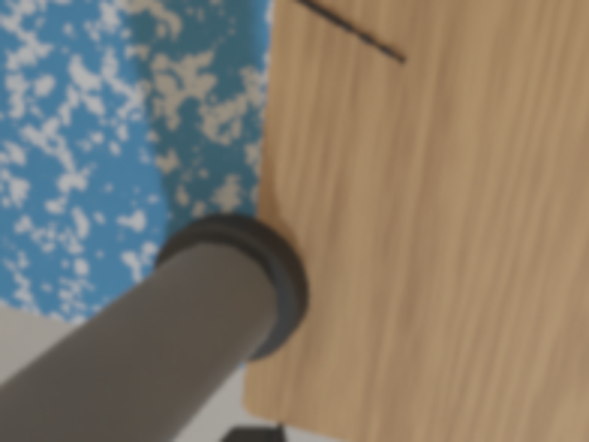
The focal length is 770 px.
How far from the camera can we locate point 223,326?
1.382ft

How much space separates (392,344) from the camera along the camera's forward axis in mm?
468

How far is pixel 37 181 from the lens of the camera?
533mm

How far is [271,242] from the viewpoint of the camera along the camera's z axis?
1.518 feet

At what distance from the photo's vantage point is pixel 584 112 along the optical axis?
36.4cm
